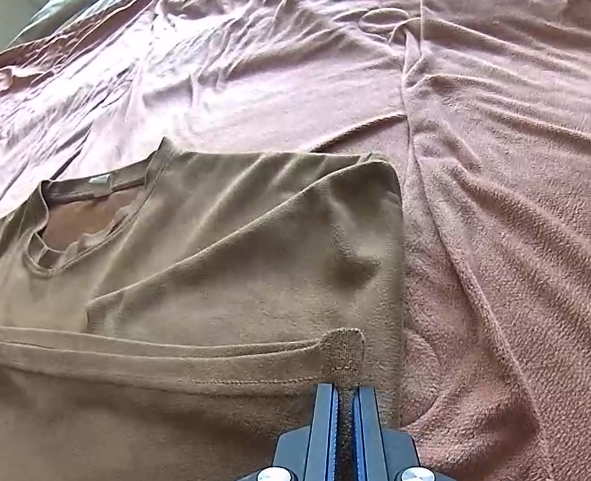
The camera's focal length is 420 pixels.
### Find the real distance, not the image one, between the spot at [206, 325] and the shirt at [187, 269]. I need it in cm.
3.5 cm

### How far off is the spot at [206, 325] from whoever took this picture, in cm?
20.0 cm

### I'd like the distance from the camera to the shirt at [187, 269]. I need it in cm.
22.0 cm

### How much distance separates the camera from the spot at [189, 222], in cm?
25.2 cm

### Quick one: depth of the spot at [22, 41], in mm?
850 mm

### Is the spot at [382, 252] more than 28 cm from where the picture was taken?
no

